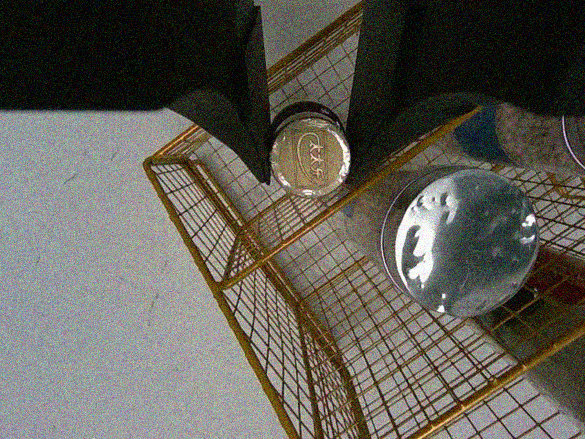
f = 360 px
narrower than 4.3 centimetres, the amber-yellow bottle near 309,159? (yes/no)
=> Yes.
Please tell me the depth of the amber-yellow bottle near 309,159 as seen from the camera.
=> Roughly 12.0 centimetres.
